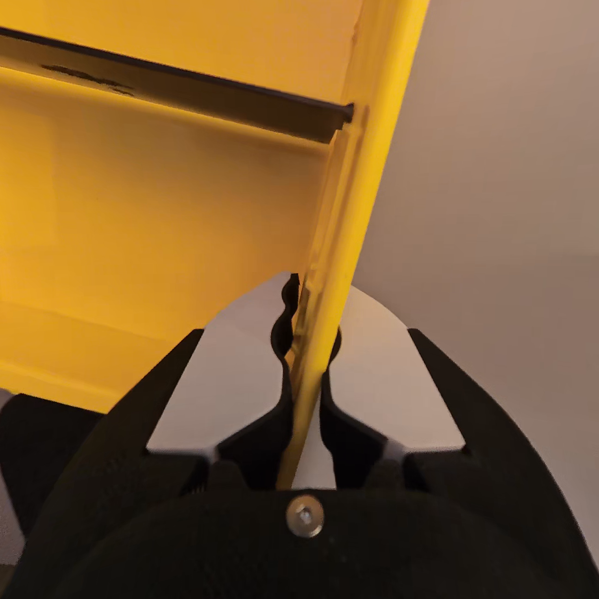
Quick one: depth of the spot at 425,161 in centimetres? -> 15.2 cm
How far away from the viewer does the spot at 227,80 sit in centimetres? -> 9.1 cm
how far away is the spot at 406,391 from the camera in this shot
Use centimetres. -> 7.5 cm
I want to know how far the spot at 209,86 is from the camera. Use centimetres. -> 9.7 cm
Checking: how far is the spot at 74,87 from my camera right now in centimetres? -> 15.8 cm
i need the depth for the spot at 212,247
Use centimetres. -> 17.6 cm
From this vantage point, how far off is the spot at 52,319 in centimetres? -> 19.2 cm
